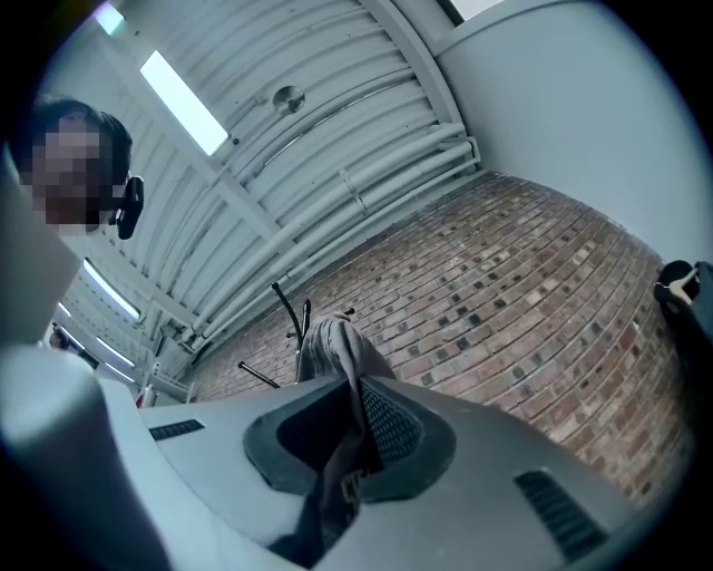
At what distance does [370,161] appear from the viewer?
1.25m

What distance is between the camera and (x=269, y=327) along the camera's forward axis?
1.33m

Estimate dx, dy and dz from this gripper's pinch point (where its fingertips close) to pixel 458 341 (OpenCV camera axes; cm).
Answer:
(37.2, 13.7, 43.0)

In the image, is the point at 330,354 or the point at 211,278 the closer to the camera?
the point at 330,354

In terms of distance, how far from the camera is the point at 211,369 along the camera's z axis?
1569 mm

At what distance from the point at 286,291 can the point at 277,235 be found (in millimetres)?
561

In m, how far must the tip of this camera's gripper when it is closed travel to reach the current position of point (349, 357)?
0.007

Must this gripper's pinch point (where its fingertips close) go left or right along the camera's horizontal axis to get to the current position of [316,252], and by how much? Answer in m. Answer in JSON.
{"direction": "left", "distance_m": 0.317}

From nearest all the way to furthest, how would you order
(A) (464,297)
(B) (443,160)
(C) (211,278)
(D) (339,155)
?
(A) (464,297) → (B) (443,160) → (D) (339,155) → (C) (211,278)

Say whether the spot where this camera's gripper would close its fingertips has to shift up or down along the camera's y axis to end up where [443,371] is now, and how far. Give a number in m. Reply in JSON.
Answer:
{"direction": "down", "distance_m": 0.230}

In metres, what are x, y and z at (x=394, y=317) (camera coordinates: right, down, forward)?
(0.174, 0.130, 0.752)

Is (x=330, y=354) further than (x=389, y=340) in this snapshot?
No

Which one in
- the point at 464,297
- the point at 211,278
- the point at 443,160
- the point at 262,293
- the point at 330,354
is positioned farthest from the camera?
the point at 211,278

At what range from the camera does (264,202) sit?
130.1 centimetres

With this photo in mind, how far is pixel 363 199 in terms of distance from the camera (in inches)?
43.63

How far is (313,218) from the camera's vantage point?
1.13 metres

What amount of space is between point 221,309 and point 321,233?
1582mm

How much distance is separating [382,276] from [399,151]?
2.828 ft

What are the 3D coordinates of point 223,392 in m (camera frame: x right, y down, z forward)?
(-1.194, 0.922, 1.127)

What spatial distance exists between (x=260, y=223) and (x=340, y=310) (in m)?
1.01

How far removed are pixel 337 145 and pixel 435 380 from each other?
167.3cm

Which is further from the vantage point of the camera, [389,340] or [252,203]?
[252,203]

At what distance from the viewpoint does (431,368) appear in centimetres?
53.3

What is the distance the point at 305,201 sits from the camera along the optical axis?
1379 millimetres

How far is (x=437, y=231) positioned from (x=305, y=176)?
3.755 feet

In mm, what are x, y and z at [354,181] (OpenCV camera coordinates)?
(-13, -725, 1017)

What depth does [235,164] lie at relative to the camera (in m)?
1.01
